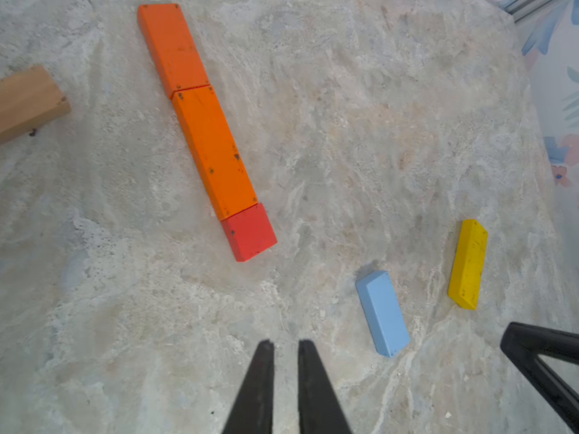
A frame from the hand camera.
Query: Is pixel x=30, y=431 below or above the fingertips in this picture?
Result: Below.
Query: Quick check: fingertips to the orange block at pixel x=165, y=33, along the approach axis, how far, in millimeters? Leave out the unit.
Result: 169
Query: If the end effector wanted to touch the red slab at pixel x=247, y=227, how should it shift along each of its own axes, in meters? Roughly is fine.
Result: left: 0.03 / down: 0.04 / forward: 0.11
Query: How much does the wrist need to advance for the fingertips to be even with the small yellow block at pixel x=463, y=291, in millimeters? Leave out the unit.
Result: 173
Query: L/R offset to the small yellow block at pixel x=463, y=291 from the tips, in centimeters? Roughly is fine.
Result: right: 19
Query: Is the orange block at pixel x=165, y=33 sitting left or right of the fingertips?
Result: left
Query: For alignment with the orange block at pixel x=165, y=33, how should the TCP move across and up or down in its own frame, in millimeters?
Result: left: 85 / up: 78
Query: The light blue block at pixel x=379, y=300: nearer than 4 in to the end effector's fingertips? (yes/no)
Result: No.
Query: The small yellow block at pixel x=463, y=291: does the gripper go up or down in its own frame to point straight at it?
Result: down
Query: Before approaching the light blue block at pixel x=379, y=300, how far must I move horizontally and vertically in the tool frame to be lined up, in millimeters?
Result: right: 78 / down: 115
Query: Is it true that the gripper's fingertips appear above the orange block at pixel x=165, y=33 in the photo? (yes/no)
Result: No.
